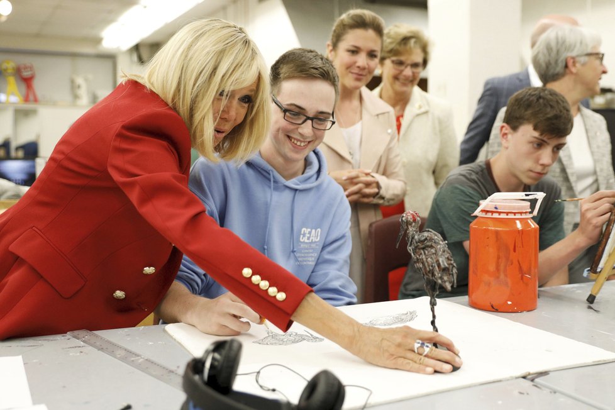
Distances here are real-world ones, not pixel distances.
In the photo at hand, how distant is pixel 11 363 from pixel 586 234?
4.52 feet

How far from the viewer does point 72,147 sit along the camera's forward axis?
112 centimetres

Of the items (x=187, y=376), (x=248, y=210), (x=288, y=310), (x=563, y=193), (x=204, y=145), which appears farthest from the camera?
(x=563, y=193)

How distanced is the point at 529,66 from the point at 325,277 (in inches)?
72.6

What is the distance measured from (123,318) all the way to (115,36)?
27.6 feet

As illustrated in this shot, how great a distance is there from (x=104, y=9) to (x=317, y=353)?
7.39 m

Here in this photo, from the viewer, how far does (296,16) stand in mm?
5949

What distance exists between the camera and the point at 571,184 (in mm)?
2350

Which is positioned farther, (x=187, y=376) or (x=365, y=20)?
(x=365, y=20)

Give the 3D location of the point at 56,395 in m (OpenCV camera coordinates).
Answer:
(-0.36, 0.27, 0.85)

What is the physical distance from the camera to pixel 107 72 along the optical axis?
9.49 meters

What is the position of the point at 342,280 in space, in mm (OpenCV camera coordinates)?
(92, 198, 1563)

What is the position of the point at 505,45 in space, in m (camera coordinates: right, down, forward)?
(1.37, -1.10, 4.10)

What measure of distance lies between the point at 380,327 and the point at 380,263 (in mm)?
867

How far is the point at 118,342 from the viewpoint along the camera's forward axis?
1120 millimetres

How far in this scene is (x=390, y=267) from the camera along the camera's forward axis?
1.99 meters

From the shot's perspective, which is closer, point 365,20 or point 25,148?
point 365,20

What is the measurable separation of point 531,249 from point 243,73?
0.76m

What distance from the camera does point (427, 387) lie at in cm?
89

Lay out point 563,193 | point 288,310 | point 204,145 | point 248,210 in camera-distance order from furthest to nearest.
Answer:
point 563,193 > point 248,210 > point 204,145 > point 288,310

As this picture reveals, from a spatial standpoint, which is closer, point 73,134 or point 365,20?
point 73,134

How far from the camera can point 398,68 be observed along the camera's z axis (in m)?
2.81

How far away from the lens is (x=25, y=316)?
3.66 ft
